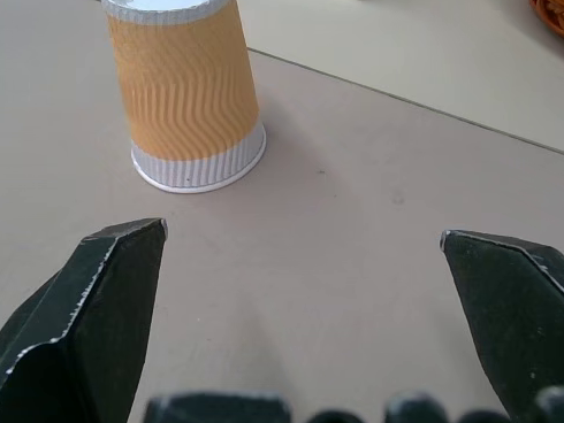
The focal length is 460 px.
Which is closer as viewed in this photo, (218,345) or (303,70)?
(218,345)

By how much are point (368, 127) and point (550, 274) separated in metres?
0.20

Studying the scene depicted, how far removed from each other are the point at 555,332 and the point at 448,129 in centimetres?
21.7

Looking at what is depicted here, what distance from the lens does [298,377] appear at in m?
0.17

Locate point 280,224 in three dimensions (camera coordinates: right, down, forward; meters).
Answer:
(-0.001, 0.006, 0.217)

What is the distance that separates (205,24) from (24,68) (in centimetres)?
20.6

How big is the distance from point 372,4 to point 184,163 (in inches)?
10.07

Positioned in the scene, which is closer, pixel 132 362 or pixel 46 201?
pixel 132 362

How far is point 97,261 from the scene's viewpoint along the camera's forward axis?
0.07 meters

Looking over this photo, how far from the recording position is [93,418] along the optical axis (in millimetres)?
64

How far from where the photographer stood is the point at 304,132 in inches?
10.38

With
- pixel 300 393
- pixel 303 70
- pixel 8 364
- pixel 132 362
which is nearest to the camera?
pixel 8 364

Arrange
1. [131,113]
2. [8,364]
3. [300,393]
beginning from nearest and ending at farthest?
[8,364]
[300,393]
[131,113]

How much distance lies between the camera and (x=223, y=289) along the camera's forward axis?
0.632 ft

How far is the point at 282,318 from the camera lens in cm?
18.4

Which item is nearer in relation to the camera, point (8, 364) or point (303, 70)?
point (8, 364)

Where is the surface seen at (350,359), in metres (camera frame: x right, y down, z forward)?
(0.026, 0.056, 0.172)

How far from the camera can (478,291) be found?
91 mm

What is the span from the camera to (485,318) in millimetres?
89

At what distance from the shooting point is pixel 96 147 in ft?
0.83

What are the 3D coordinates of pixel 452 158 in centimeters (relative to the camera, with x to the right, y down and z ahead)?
(9.4, -2.9, 25.0)

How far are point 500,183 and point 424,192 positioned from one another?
0.04 metres

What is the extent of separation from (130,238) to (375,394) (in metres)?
0.12
